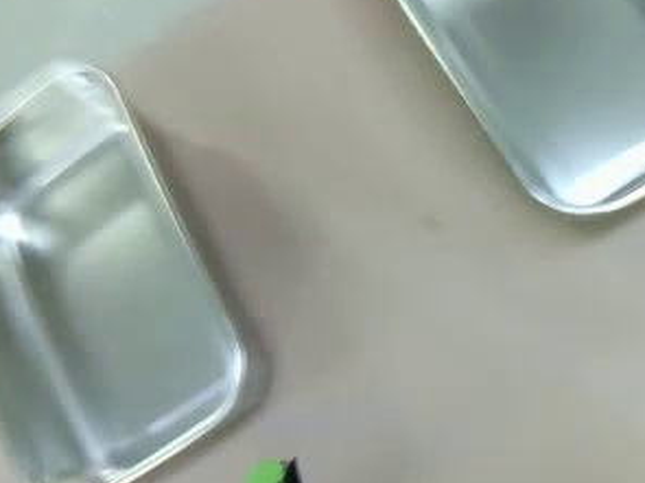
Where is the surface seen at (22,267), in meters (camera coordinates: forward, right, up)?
(0.415, -0.165, -0.013)

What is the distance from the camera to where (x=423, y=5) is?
1.214ft

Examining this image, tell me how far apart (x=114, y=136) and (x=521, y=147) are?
0.688 feet

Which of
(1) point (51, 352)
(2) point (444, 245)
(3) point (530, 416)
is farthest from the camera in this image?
(1) point (51, 352)

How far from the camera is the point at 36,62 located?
162.3cm

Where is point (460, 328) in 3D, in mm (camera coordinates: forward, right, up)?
(345, 60, -39)

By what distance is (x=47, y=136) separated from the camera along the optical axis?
396mm

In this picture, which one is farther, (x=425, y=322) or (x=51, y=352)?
(x=51, y=352)

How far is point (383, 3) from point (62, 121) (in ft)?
0.569

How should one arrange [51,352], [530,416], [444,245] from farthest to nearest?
[51,352] → [444,245] → [530,416]

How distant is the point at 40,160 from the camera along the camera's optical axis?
0.408 metres

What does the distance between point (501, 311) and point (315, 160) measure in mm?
114

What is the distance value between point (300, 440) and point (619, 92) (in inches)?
8.56

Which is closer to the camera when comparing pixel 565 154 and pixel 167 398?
pixel 565 154

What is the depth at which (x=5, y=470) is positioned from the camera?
402 mm

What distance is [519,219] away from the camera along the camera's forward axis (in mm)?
346

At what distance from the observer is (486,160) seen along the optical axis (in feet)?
1.166

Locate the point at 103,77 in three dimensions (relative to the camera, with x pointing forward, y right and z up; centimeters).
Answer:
(35.8, -10.4, 7.6)

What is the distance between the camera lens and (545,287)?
0.338 metres

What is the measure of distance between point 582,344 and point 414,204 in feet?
0.326

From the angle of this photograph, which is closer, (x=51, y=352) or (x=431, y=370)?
(x=431, y=370)

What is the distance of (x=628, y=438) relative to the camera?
31.6 cm
